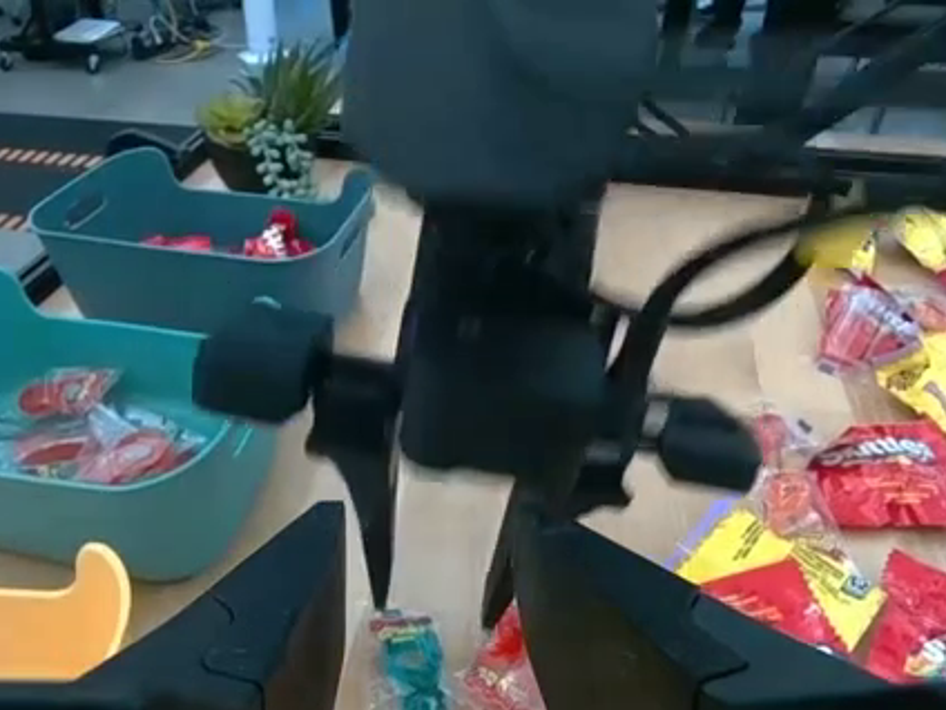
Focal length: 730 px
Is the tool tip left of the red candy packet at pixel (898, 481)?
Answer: Yes
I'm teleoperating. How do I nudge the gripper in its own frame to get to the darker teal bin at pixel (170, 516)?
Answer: 0.094m to the left / 0.085m down / 0.163m forward
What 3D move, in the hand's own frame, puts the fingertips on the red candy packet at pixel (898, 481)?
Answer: 0.244m to the right / 0.097m down / 0.221m forward
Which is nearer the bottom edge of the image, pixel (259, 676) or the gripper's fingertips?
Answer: Pixel (259, 676)
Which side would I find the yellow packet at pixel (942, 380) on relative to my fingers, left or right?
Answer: right
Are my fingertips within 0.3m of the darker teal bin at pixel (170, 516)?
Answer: Yes
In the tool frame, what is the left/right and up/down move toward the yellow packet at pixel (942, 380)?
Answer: 0.305m to the right / 0.066m down
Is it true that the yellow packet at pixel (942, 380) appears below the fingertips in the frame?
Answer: No
